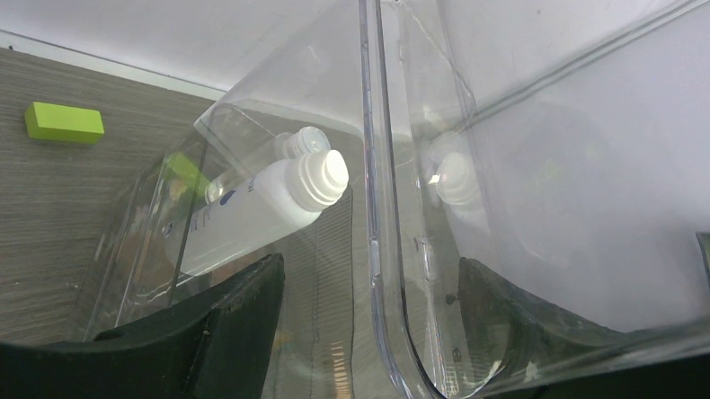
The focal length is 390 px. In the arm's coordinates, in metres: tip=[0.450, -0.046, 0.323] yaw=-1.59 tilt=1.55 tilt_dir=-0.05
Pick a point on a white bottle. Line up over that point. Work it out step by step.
White bottle: pixel (273, 205)
Where the gripper would land: (83, 389)
Offset right in the image ≈ 0.000 m
Offset up in the image ≈ 0.068 m
Image right, in the arm's axes = (cos(yaw), sin(yaw)) = (cos(-1.59), sin(-1.59)) = (-0.019, -1.000)
Image up, in the arm's axes = (-sin(yaw), cos(yaw)) = (1.000, -0.019)
Move = offset right × image right + offset up × image up = 0.000 × (-0.019, -1.000) + 0.068 × (1.000, -0.019) = (0.068, -0.001) m
Goal = tip + move = (0.450, -0.046) + (0.068, -0.001) = (0.518, -0.047) m
Distance to move = √(0.068² + (-0.001)²) = 0.068 m
Lined up before moving (within 0.02 m)? 0.068 ≥ 0.02, so no
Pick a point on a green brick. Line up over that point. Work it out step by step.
Green brick: pixel (57, 122)
Where the gripper would land: (83, 389)
Offset right in the image ≈ -0.114 m
Offset up in the image ≈ 0.194 m
Image right, in the arm's axes = (cos(yaw), sin(yaw)) = (cos(-1.59), sin(-1.59)) = (-0.019, -1.000)
Image up, in the arm's axes = (-sin(yaw), cos(yaw)) = (1.000, -0.019)
Move = offset right × image right + offset up × image up = -0.114 × (-0.019, -1.000) + 0.194 × (1.000, -0.019) = (0.196, 0.110) m
Goal = tip + move = (0.450, -0.046) + (0.196, 0.110) = (0.646, 0.064) m
Distance to move = √(0.196² + 0.110²) = 0.225 m
Lined up before moving (within 0.02 m)? 0.225 ≥ 0.02, so no
